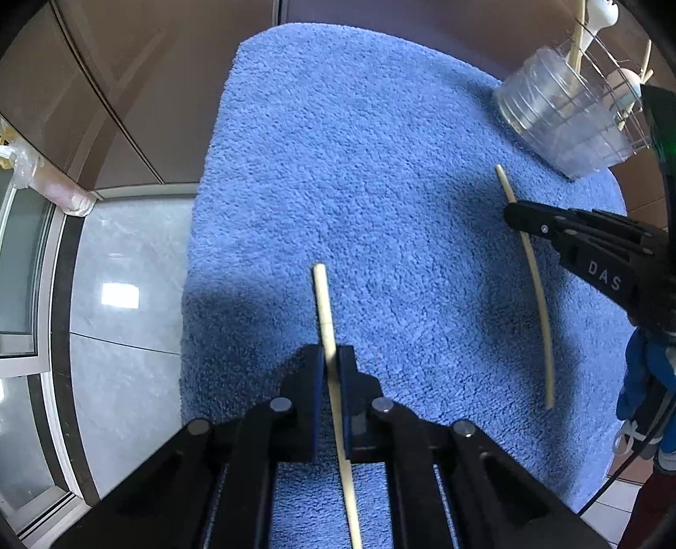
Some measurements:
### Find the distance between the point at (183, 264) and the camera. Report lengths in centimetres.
In camera coordinates, the point at (183, 264) has a depth of 53.9 centimeters.

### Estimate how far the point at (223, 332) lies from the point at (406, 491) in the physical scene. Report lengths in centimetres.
The straight-line distance between the point at (406, 491) and the point at (223, 332) is 10.1 centimeters.

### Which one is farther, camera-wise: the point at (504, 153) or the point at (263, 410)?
Of the two, the point at (504, 153) and the point at (263, 410), the farther is the point at (504, 153).

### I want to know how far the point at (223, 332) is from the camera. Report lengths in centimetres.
Relative to the camera, the point at (223, 332) sits at a depth of 11.4 centimeters.

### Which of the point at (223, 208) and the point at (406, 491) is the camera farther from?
Of the two, the point at (223, 208) and the point at (406, 491), the farther is the point at (223, 208).

